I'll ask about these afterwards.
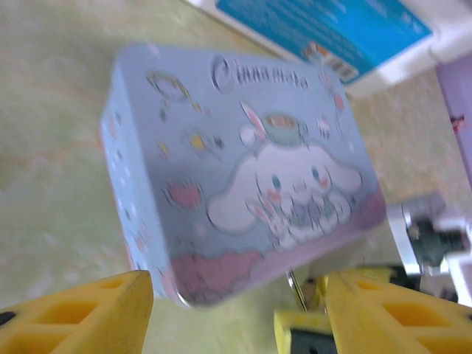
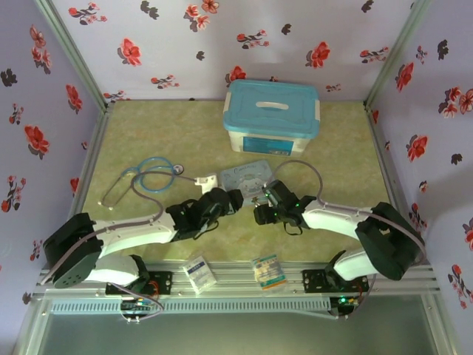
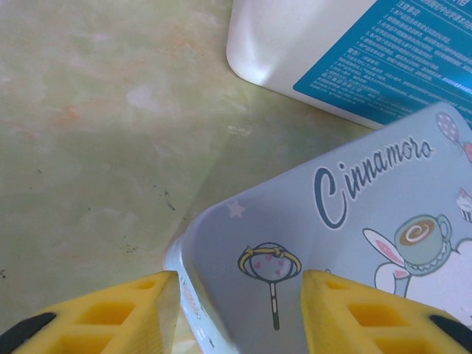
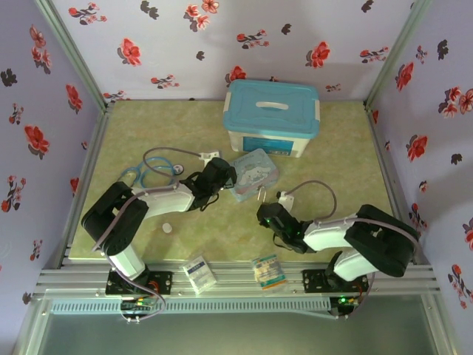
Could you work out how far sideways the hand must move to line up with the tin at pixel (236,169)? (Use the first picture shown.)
0.2 centimetres left
